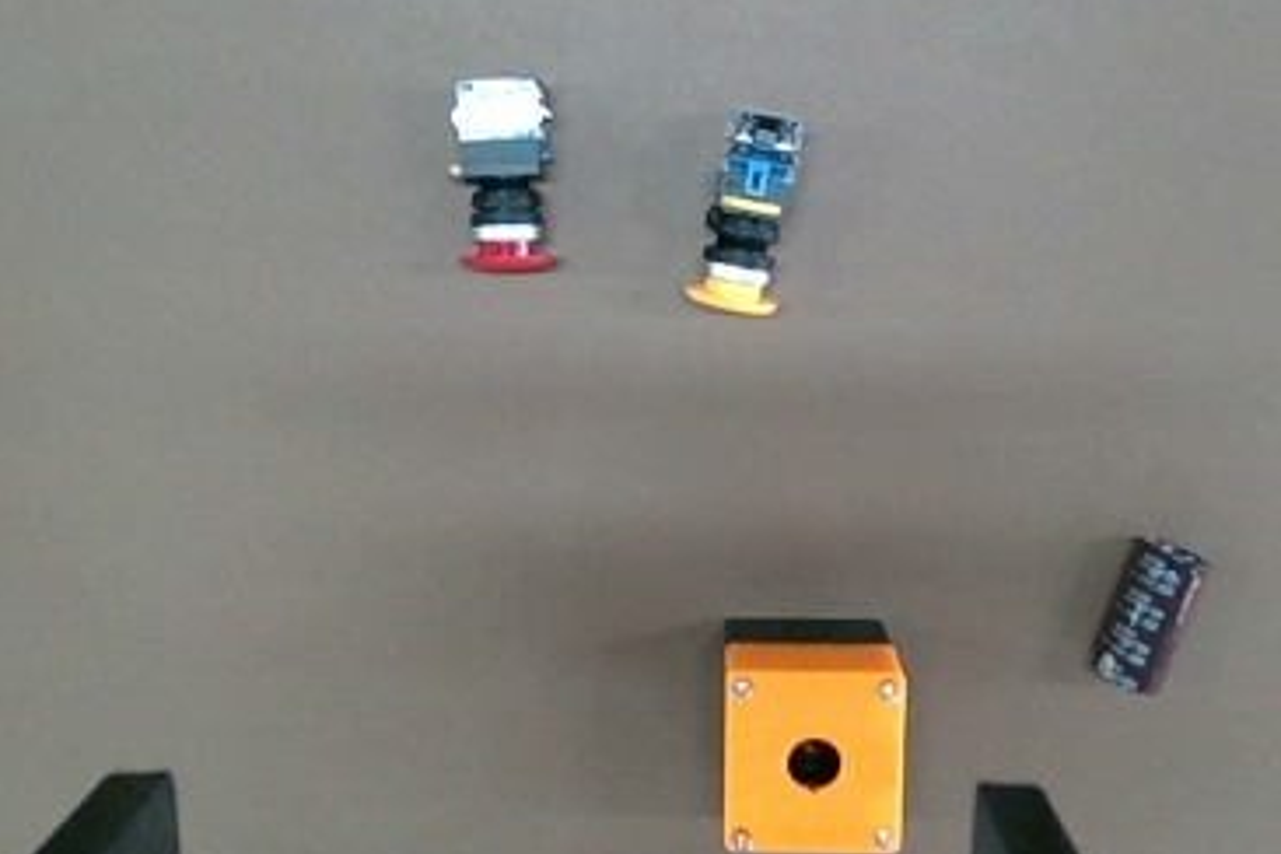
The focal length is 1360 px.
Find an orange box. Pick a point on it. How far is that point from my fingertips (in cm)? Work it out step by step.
Where the fingertips would meet: pixel (588, 817), depth ≈ 16.4 cm
Orange box: pixel (813, 687), depth ≈ 54.3 cm
Forward = object depth - fingertip depth = 54.3 - 16.4 = 37.9 cm
Right of the fingertips ≈ 6.5 cm
Down from the fingertips ≈ 8.6 cm
Total distance = √(forward² + right² + down²) = √(37.9² + 6.5² + 8.6²) = 39.4 cm
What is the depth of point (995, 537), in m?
0.595
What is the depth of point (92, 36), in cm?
57.2
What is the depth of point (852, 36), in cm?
56.6
